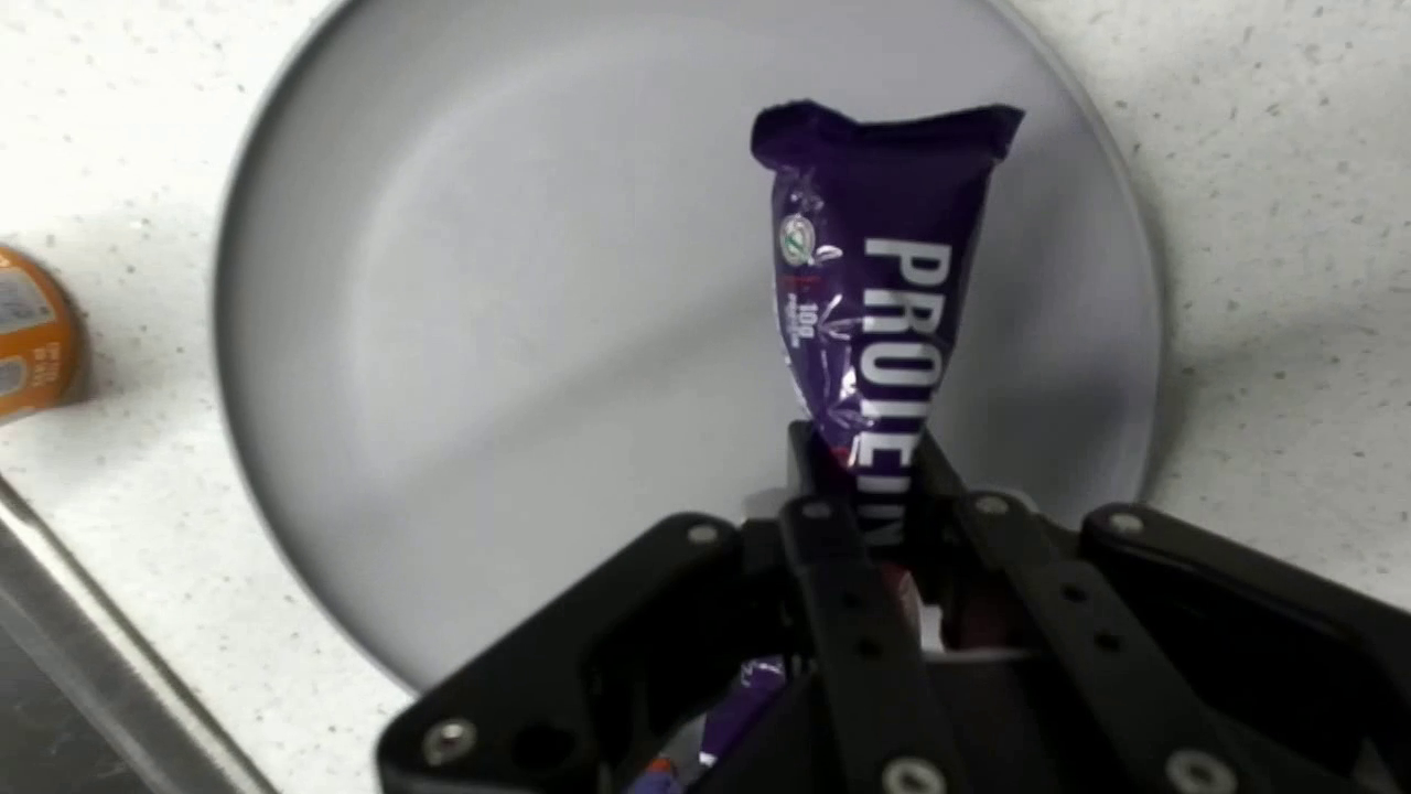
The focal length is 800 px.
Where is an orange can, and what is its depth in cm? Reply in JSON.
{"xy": [36, 318], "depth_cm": 23.6}
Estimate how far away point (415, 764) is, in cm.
7.9
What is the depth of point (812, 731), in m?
0.082
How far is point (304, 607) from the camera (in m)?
0.277
